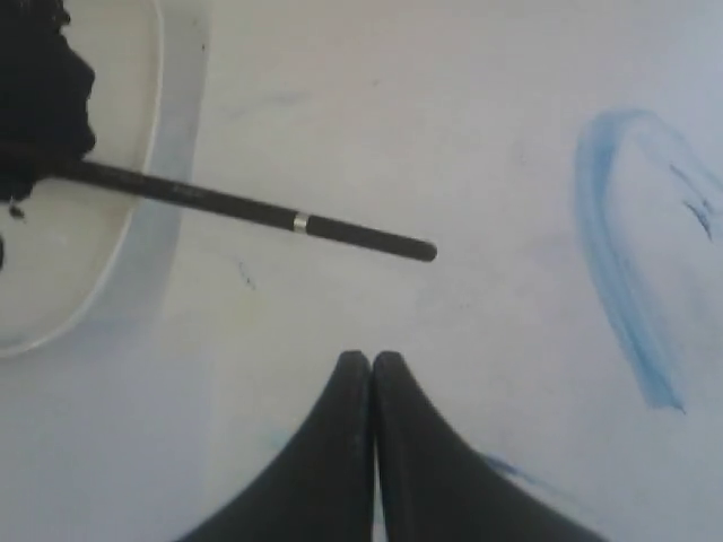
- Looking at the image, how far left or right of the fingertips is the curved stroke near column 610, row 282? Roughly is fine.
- 12 cm right
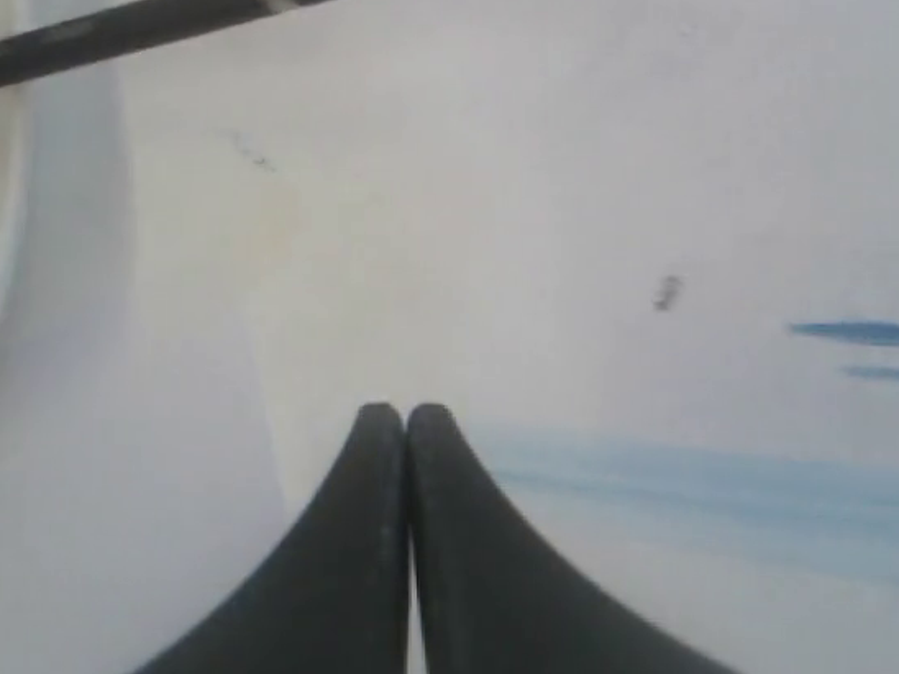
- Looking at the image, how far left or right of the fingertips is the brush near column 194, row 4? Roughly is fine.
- 4 cm left
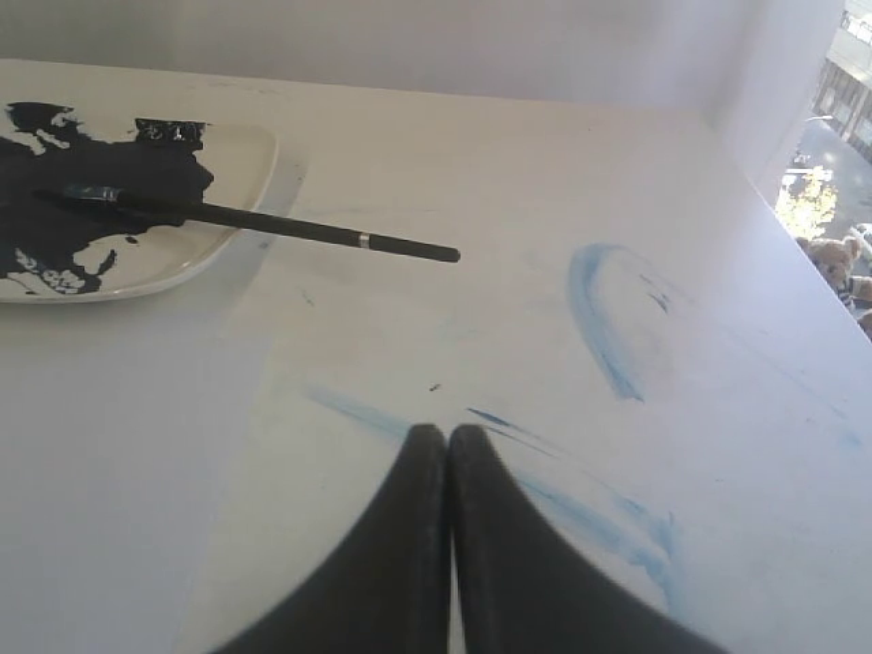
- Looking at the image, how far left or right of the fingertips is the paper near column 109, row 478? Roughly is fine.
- 14 cm left
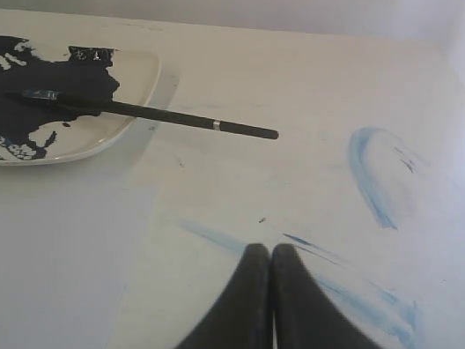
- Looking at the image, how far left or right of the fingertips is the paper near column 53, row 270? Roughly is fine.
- 14 cm left
